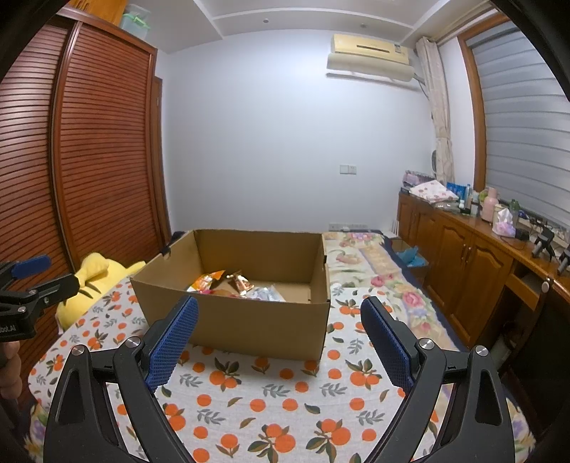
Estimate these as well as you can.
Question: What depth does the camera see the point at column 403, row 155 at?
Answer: ~187.9 cm

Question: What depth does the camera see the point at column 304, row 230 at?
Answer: ~225.6 cm

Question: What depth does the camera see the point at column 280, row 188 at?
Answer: ~211.8 cm

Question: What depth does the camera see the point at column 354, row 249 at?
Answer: ~128.6 cm

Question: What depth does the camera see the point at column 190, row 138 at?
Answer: ~196.7 cm

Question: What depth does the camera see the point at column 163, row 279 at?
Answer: ~36.8 cm

